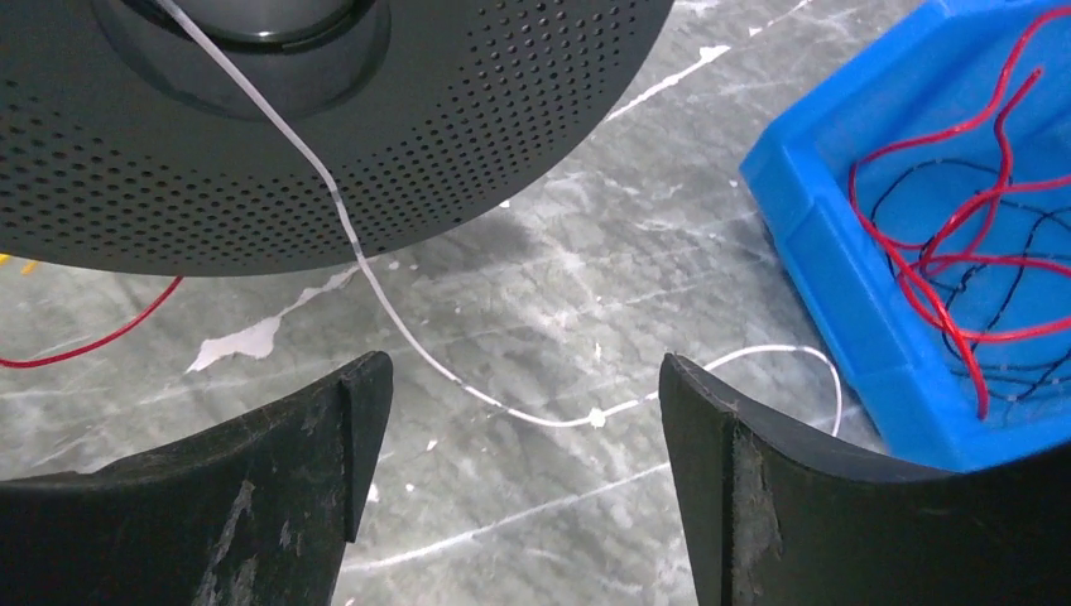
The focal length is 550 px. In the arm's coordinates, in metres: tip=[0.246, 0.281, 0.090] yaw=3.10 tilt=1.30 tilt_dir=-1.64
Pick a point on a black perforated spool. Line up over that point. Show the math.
Black perforated spool: at (158, 186)
Spot straight below the gripper: (508, 429)
Offset right in the image ≈ -0.088 m
Offset up in the image ≈ 0.031 m
Image right, in the arm's axes = (cos(yaw), sin(yaw)) = (cos(3.10), sin(3.10)) = (-0.999, 0.042)
Image up, in the arm's axes = (-sin(yaw), cos(yaw)) = (-0.042, -0.999)
Move = offset right × image right + offset up × image up = -0.088 × (-0.999, 0.042) + 0.031 × (-0.042, -0.999) = (0.087, -0.035) m
Goal = tip + move = (0.246, 0.281) + (0.087, -0.035) = (0.333, 0.246) m
Distance to move = √(0.087² + (-0.035)²) = 0.094 m
Lined up before the move (within 0.02 m)? 0.094 ≥ 0.02, so no
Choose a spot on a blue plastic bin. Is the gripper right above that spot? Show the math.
Blue plastic bin: at (912, 87)
Spot straight below the gripper: (508, 429)
Offset right in the image ≈ 0.154 m
Offset up in the image ≈ 0.124 m
Image right, in the arm's axes = (cos(yaw), sin(yaw)) = (cos(3.10), sin(3.10)) = (-0.999, 0.042)
Image up, in the arm's axes = (-sin(yaw), cos(yaw)) = (-0.042, -0.999)
Move = offset right × image right + offset up × image up = 0.154 × (-0.999, 0.042) + 0.124 × (-0.042, -0.999) = (-0.159, -0.117) m
Goal = tip + move = (0.246, 0.281) + (-0.159, -0.117) = (0.087, 0.164) m
Distance to move = √((-0.159)² + (-0.117)²) = 0.197 m
Lined up (within 0.02 m)? 0.197 ≥ 0.02, so no
